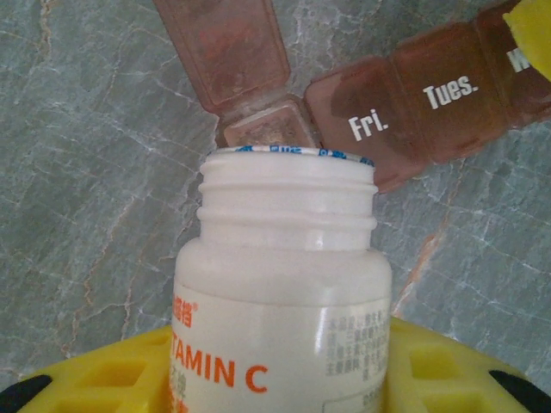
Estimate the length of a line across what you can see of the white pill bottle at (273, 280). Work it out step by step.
Actual span ~ 4.2 cm
Edge pixels: (176, 277), (390, 285)
Span in the image = sqrt((390 - 176)**2 + (285 - 277)**2) = 214 px
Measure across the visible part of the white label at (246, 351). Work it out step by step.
Actual span ~ 4.1 cm
Edge pixels: (171, 347), (386, 361)
Span in the image = sqrt((386 - 171)**2 + (361 - 347)**2) = 215 px
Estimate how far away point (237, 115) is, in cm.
10.1
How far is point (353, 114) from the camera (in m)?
0.102
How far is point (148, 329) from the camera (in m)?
0.124
